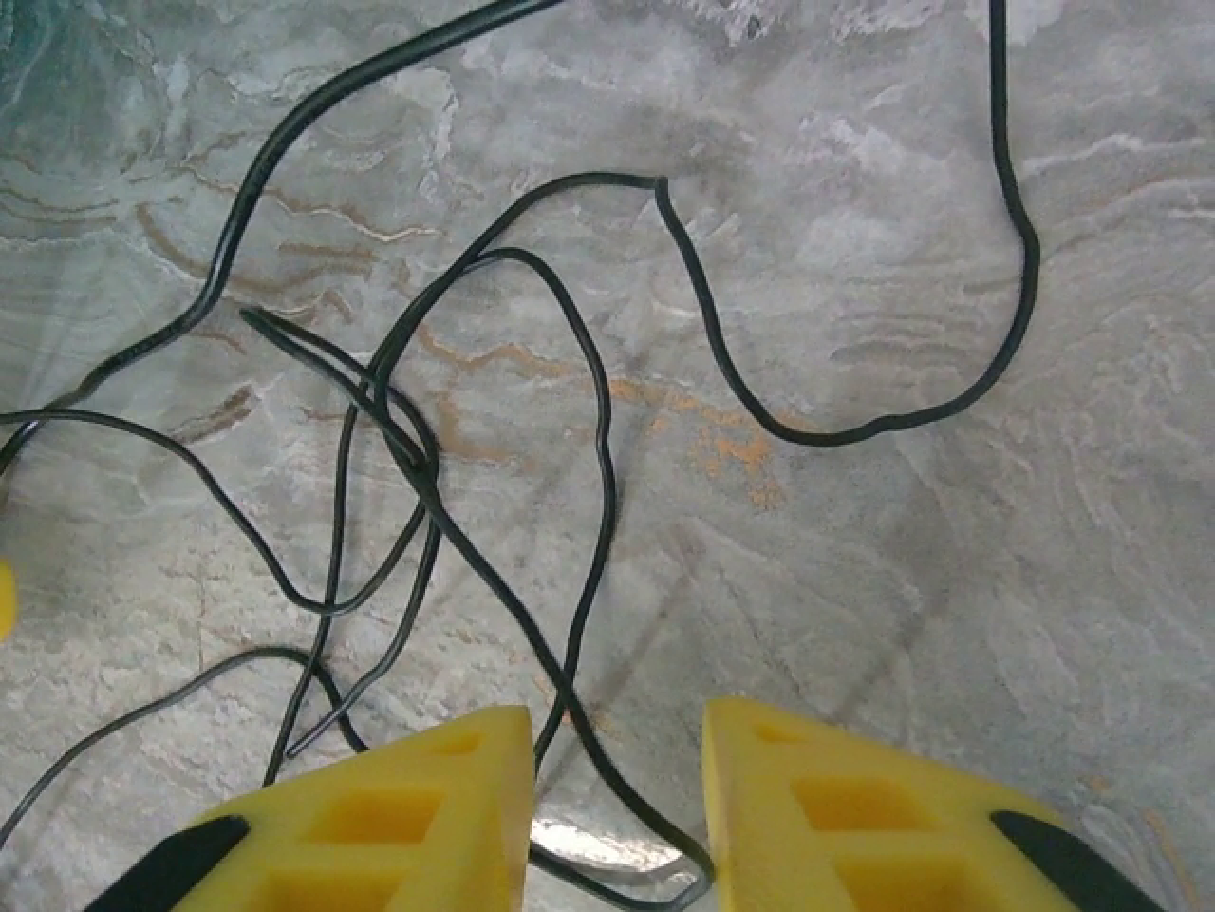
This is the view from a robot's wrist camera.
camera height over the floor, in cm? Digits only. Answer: 10.8
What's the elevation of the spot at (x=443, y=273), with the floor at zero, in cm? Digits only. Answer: 0.0
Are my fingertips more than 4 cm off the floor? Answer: No
